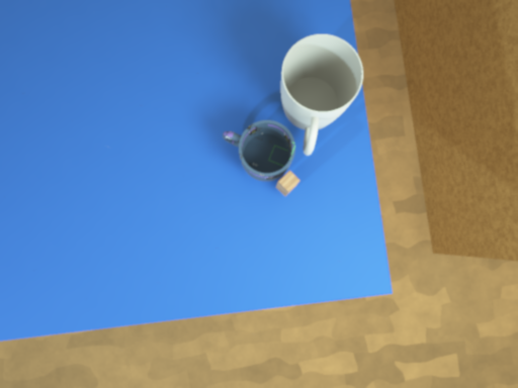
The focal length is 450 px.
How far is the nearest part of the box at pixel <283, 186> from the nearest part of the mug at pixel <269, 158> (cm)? 0.5
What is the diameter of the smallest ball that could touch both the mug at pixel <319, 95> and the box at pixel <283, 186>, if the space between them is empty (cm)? 3.1
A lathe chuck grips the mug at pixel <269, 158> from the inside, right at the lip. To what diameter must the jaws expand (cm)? 6.7
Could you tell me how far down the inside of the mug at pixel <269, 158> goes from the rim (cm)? 6.0
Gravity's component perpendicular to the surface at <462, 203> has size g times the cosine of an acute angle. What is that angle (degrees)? 90
